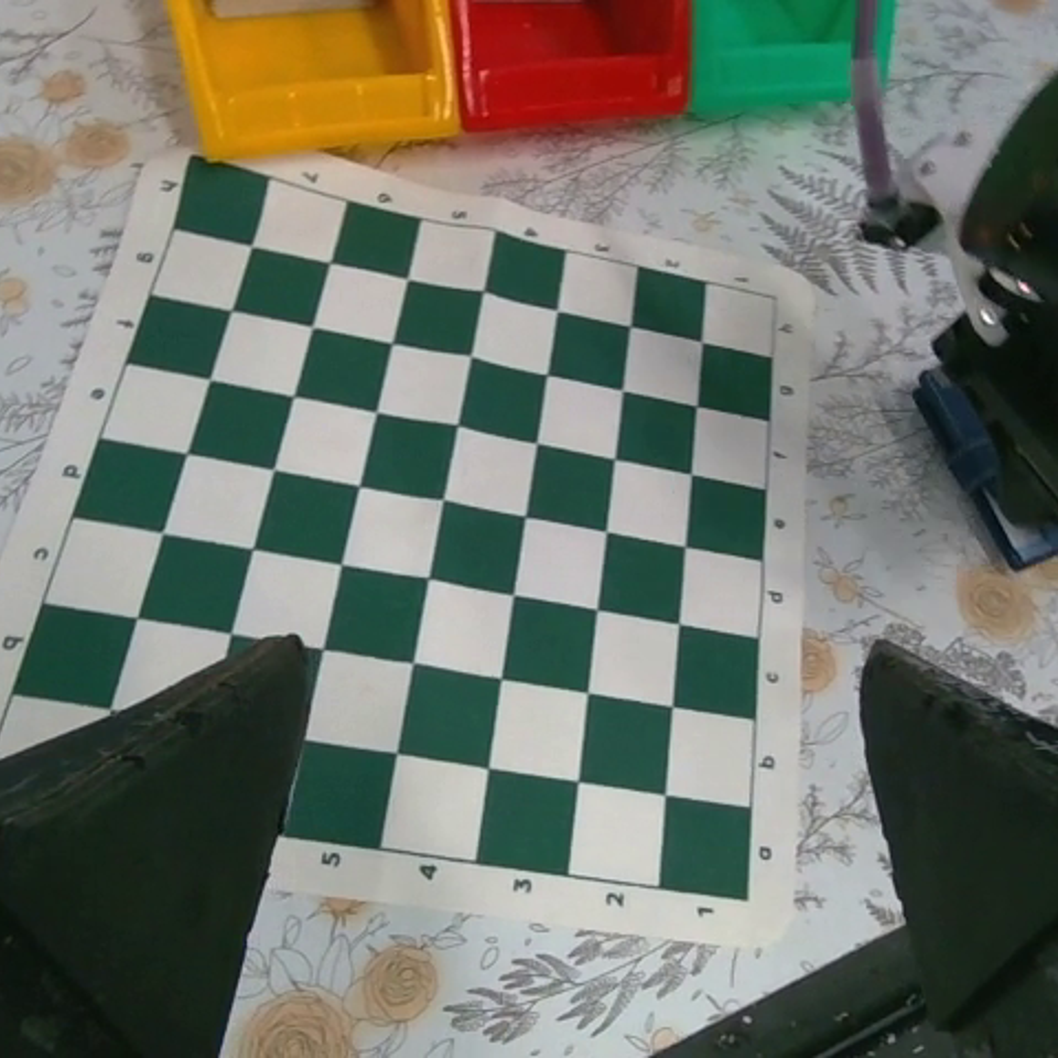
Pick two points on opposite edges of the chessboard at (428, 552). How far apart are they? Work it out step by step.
Physical size ≈ 33.3 cm
Edge pixels: (43, 459), (799, 642)
Size in the image = √((799 - 43)² + (642 - 459)²) = 778 px
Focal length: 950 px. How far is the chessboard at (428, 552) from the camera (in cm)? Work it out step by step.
Distance from the camera = focal length · physical size / size in the image = 950 · 33.3 / 778 = 40.7 cm
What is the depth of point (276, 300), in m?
0.437
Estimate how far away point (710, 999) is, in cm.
36.8
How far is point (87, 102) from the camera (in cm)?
45.8
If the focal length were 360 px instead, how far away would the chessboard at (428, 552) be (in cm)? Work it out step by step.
Distance from the camera = focal length · physical size / size in the image = 360 · 33.3 / 778 = 15.4 cm
